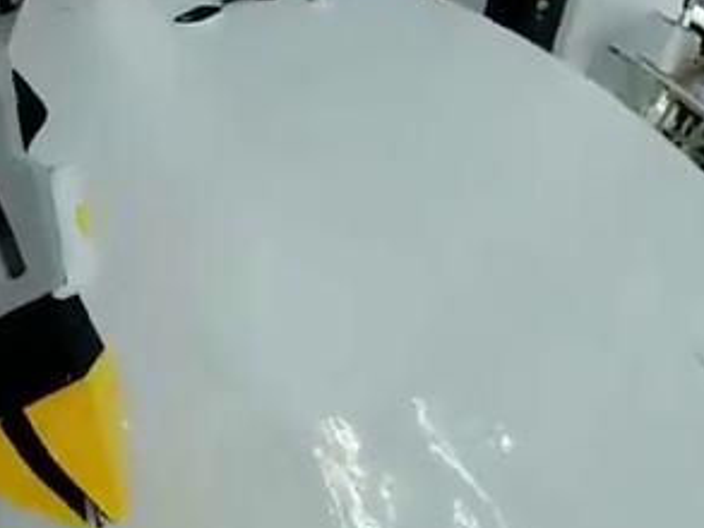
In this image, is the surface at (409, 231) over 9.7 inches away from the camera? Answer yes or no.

Yes

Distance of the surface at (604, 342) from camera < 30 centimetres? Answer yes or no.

No

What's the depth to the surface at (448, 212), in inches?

16.9 inches

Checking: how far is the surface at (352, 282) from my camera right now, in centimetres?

33.4 centimetres

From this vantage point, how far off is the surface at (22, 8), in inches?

31.9 inches

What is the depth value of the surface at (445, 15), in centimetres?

117.1 centimetres

